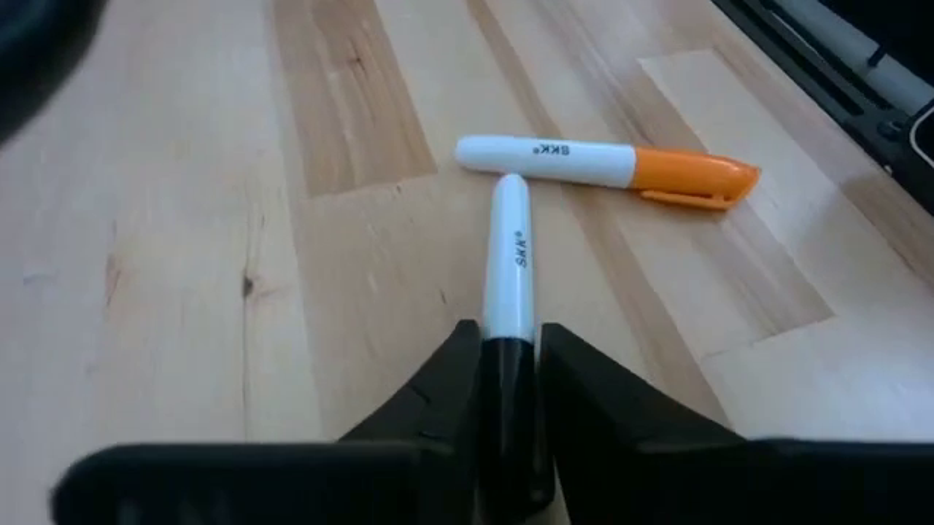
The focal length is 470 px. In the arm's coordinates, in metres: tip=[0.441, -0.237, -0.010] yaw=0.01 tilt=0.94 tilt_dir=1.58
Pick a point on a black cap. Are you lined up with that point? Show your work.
Black cap: at (507, 394)
Where the gripper would land if lowered straight down: (513, 349)
Gap right in the picture ≈ -0.003 m
Gap up in the picture ≈ -0.015 m
Picture right, in the arm's axes = (cos(yaw), sin(yaw)) = (cos(0.01), sin(0.01)) = (1.000, 0.010)
Picture up, in the arm's axes = (-sin(yaw), cos(yaw)) = (-0.010, 1.000)
Move = gap right · picture right + gap up · picture up = -0.003 · (1.000, 0.010) + (-0.015) · (-0.010, 1.000) = (-0.003, -0.015) m
Goal = tip + move = (0.441, -0.237) + (-0.003, -0.015) = (0.438, -0.252) m
Length of the move = √((-0.003)² + (-0.015)²) = 0.015 m
Lined up (within 0.02 m)? 0.015 < 0.02, so yes
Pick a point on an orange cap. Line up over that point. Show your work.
Orange cap: at (689, 172)
Where the gripper would land if lowered straight down: (513, 349)
Gap right in the picture ≈ 0.046 m
Gap up in the picture ≈ 0.043 m
Picture right, in the arm's axes = (cos(yaw), sin(yaw)) = (cos(0.01), sin(0.01)) = (1.000, 0.010)
Picture up, in the arm's axes = (-sin(yaw), cos(yaw)) = (-0.010, 1.000)
Move = gap right · picture right + gap up · picture up = 0.046 · (1.000, 0.010) + 0.043 · (-0.010, 1.000) = (0.046, 0.043) m
Goal = tip + move = (0.441, -0.237) + (0.046, 0.043) = (0.487, -0.194) m
Length of the move = √(0.046² + 0.043²) = 0.063 m
Already lined up (within 0.02 m)? 0.063 ≥ 0.02, so no
